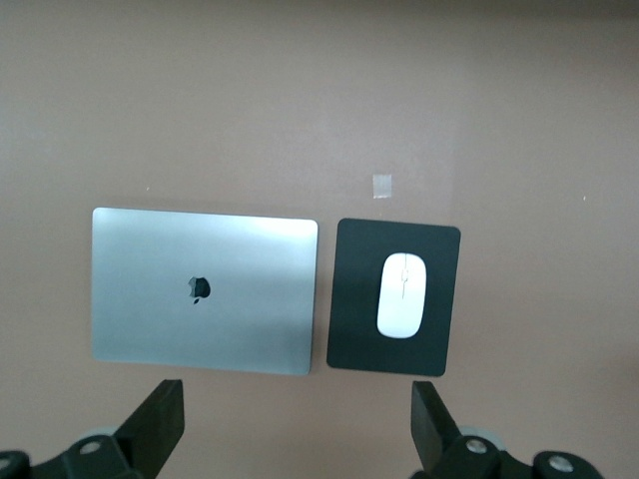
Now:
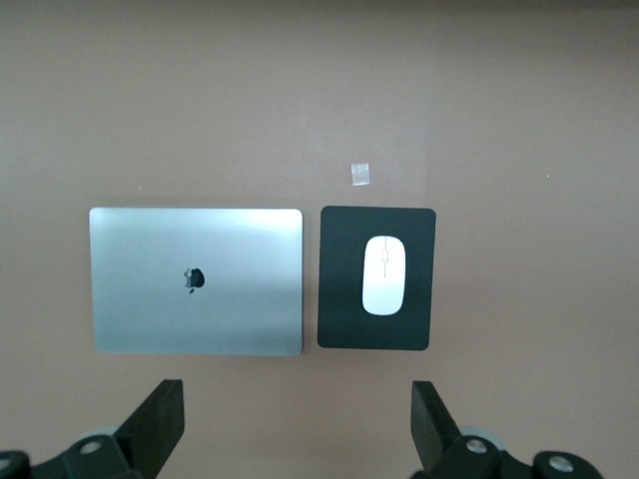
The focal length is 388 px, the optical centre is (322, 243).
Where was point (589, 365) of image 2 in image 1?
[618, 403]
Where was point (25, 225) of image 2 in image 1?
[25, 221]
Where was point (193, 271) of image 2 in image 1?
[198, 281]
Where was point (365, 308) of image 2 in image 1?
[380, 330]
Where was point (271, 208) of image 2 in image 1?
[285, 217]
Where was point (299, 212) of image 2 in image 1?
[314, 223]
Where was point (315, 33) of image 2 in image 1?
[341, 33]
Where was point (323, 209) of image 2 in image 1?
[341, 221]
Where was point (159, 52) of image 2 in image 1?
[174, 46]
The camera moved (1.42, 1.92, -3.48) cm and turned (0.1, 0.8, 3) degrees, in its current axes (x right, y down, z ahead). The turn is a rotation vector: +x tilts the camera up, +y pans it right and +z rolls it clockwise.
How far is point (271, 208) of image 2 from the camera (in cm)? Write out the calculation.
Same point in image 1: (285, 217)
Lens distortion: small
Without the rotation = (285, 217) rotated by (-0.1, -0.8, -3) degrees = (278, 220)
Parallax in y = 220 - 208 = 12 px
Pixels from centre = 220 - 243 = -23 px
Depth = (focal length * move down - pixels from centre * move ahead) / parallax = (388 * 1.92 - (-23) * (-3.48)) / 12 = (744.96 - 80.04) / 12 = 664.92 / 12 = 55.4 cm
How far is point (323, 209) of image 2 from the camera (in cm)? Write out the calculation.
Same point in image 1: (341, 221)
Lens distortion: small
Without the rotation = (341, 221) rotated by (-0.1, -0.8, -3) degrees = (334, 221)
Parallax in y = 221 - 209 = 12 px
Pixels from centre = 221 - 243 = -22 px
Depth = (focal length * move down - pixels from centre * move ahead) / parallax = (388 * 1.92 - (-22) * (-3.48)) / 12 = (744.96 - 76.56) / 12 = 668.4 / 12 = 55.7 cm
